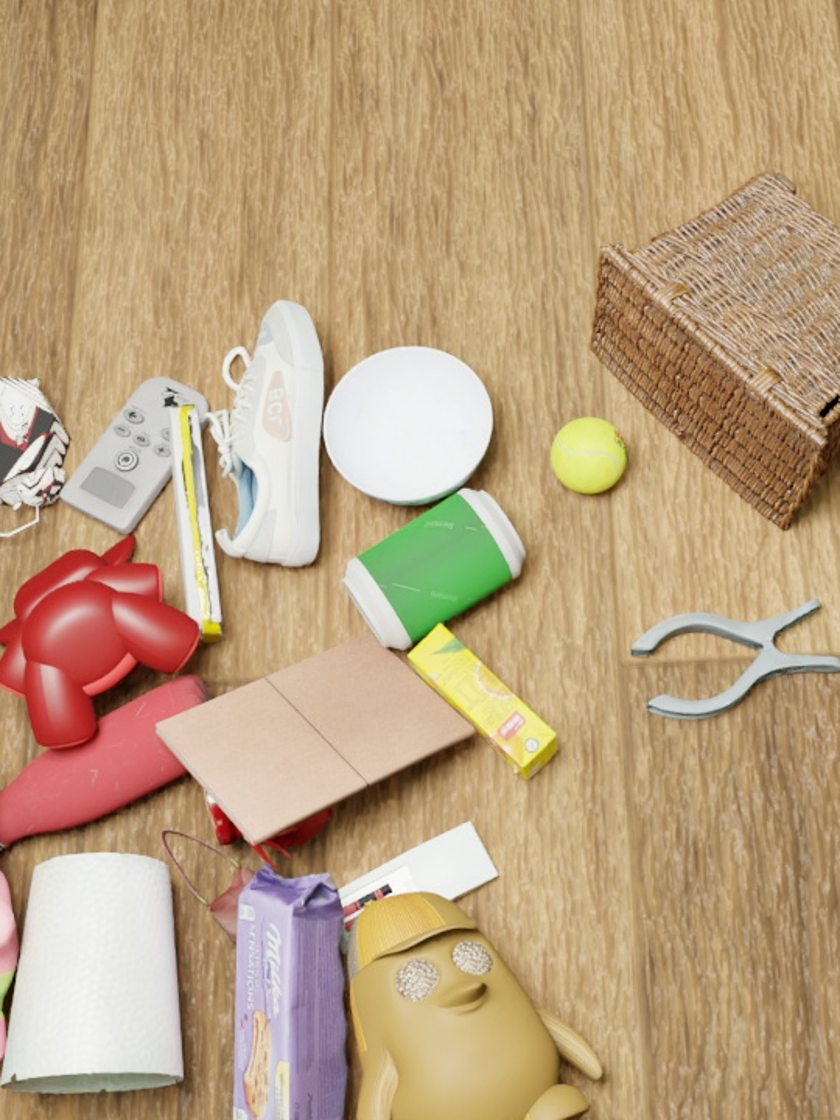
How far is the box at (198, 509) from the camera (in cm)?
123.3
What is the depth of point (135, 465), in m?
1.282
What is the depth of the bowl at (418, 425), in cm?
124.5
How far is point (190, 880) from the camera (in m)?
1.145
